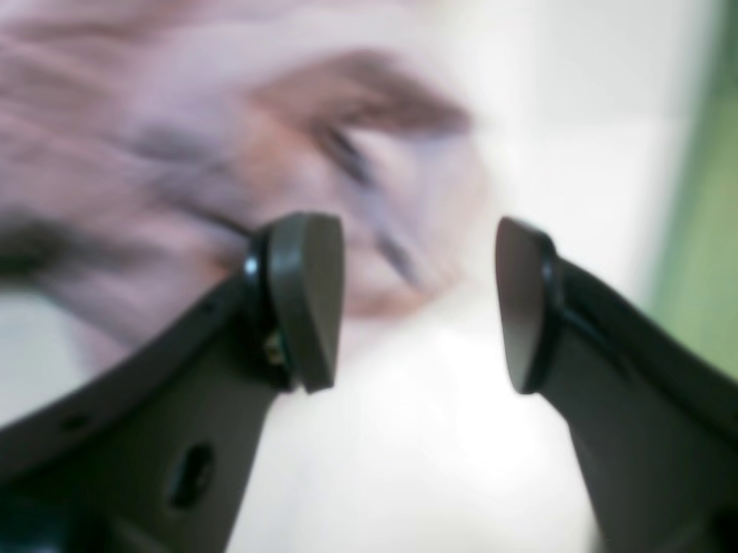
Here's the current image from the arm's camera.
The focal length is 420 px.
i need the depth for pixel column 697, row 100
It's about 23.2 cm away.

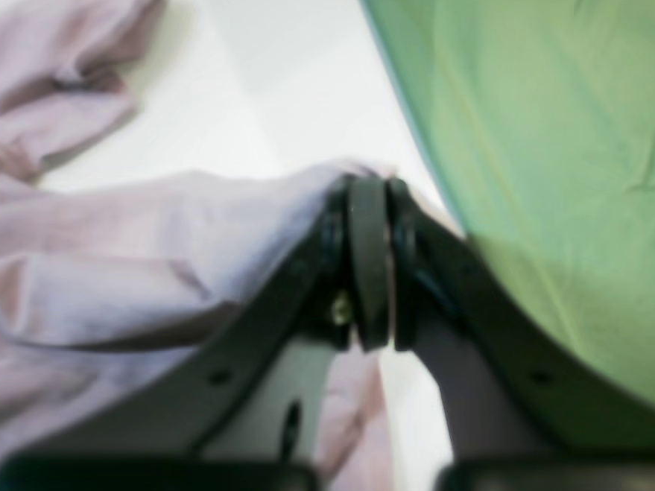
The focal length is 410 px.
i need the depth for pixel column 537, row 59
It's about 29.3 cm away.

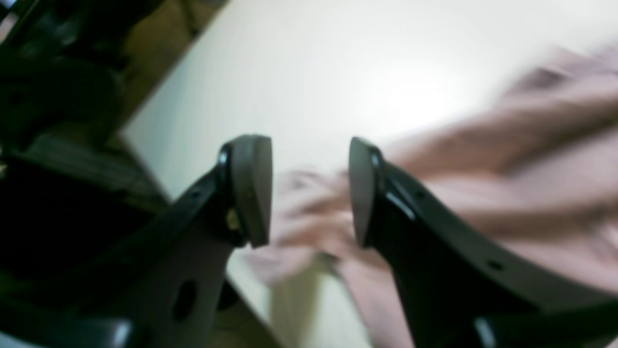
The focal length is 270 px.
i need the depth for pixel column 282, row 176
It's about 28.5 cm away.

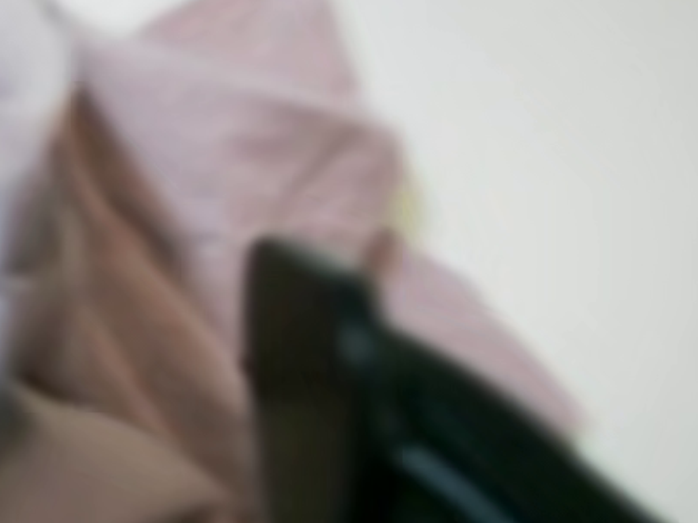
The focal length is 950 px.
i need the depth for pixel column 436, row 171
It's about 31.0 cm away.

